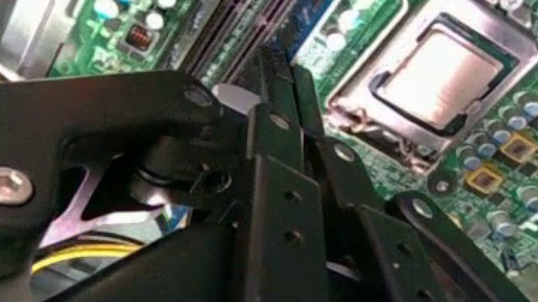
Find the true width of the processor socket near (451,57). 6.5 centimetres
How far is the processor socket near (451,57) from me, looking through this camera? 18.8 centimetres
